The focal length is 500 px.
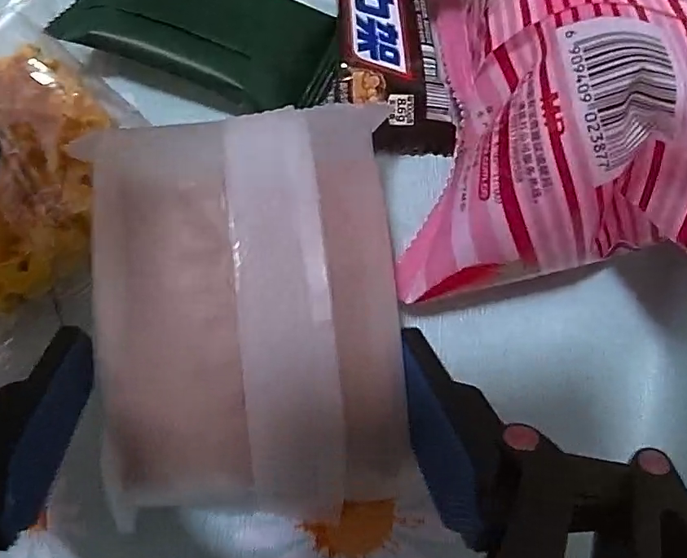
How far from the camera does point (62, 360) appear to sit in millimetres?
88

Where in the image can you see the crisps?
(8, 173)

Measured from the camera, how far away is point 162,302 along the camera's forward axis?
0.097 m

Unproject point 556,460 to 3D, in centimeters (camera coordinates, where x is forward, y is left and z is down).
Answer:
(7.6, -3.7, 3.1)

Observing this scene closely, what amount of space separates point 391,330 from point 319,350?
1.8 cm

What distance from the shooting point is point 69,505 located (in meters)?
0.113

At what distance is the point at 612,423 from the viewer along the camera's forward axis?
12.2cm

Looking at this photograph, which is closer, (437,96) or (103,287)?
(103,287)

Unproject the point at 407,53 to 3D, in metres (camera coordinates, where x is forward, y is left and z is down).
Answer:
(0.134, -0.021, -0.064)

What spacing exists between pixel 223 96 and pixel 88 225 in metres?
0.059

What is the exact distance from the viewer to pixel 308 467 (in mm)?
97

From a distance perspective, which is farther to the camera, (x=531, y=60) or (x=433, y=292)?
(x=433, y=292)

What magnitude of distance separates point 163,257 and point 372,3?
10.0cm

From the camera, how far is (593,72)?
0.085 meters

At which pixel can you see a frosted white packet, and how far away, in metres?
(242, 303), 0.098 metres

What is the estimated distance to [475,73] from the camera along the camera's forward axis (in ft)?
0.399

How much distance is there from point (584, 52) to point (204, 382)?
0.102 meters

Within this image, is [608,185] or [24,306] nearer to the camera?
[608,185]

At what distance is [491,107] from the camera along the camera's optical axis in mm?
114
